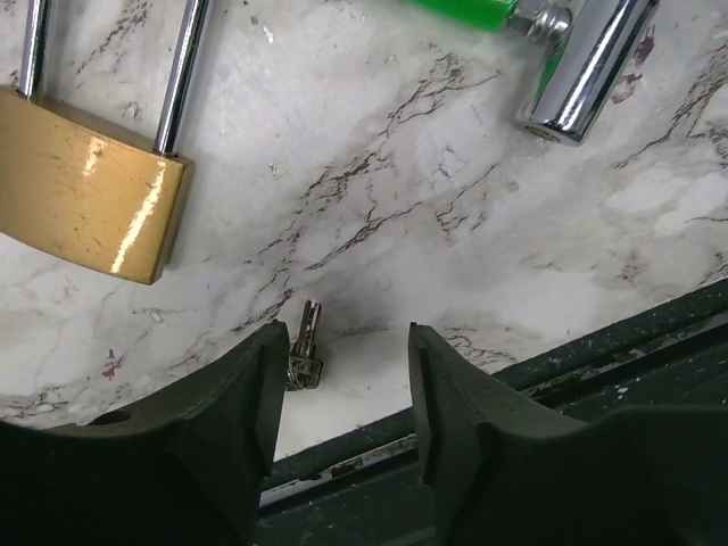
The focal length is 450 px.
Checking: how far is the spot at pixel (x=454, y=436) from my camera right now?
7.9 centimeters
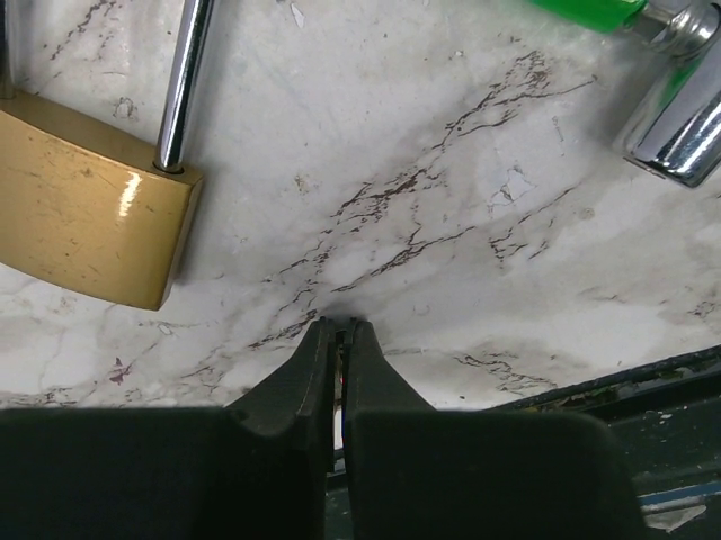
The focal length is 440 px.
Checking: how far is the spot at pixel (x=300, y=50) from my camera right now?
10.4 centimeters
